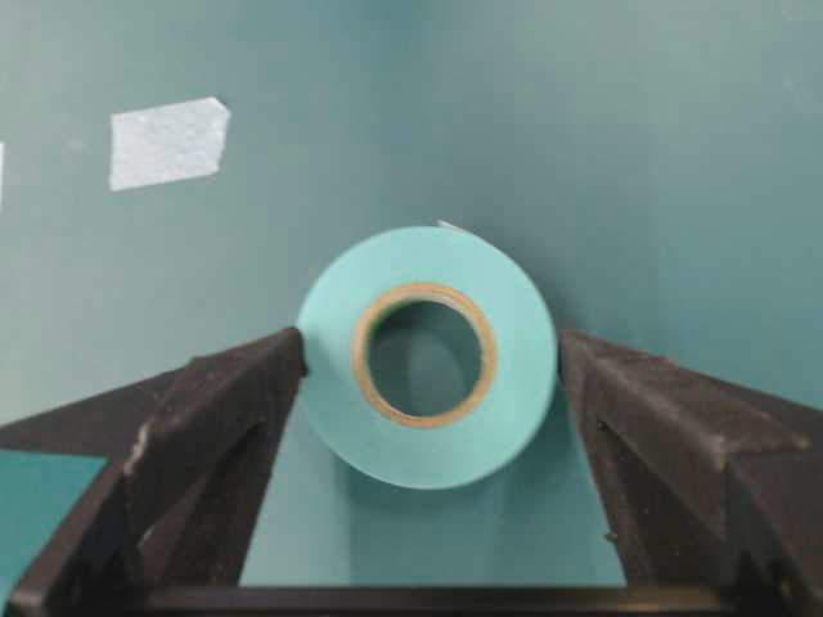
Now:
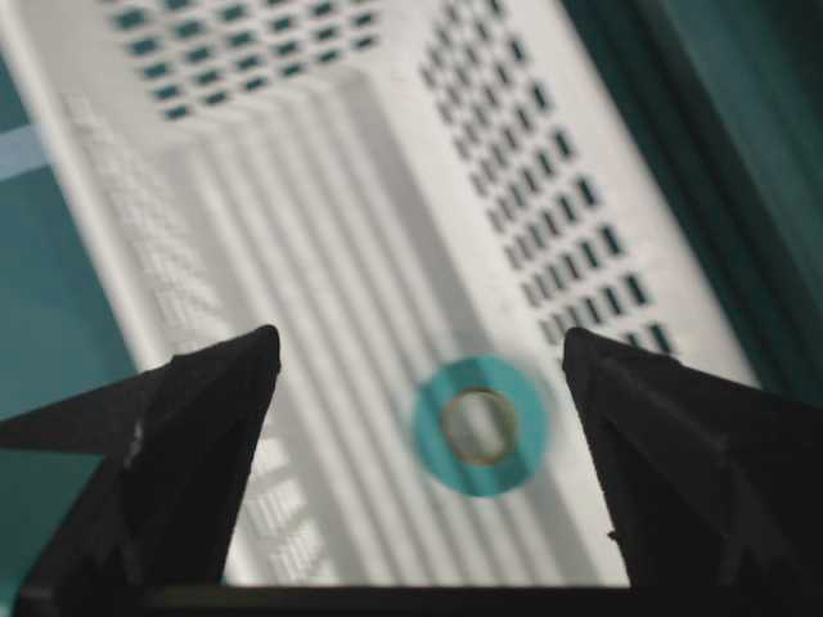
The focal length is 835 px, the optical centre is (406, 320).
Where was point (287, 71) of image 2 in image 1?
out of view
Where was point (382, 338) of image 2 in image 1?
out of view
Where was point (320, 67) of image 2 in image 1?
out of view
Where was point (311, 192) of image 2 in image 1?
out of view
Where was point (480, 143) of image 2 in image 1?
out of view
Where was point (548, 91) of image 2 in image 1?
out of view
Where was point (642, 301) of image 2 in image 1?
out of view
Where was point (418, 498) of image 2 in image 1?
out of view
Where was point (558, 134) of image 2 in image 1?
out of view
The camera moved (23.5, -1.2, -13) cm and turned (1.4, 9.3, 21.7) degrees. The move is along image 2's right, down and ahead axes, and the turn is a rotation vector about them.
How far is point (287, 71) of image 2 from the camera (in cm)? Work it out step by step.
In image 1: out of view, so can't triangulate
Estimated depth ≈ 32.9 cm
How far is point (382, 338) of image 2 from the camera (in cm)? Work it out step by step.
In image 1: out of view, so can't triangulate
Estimated depth ≈ 33.1 cm
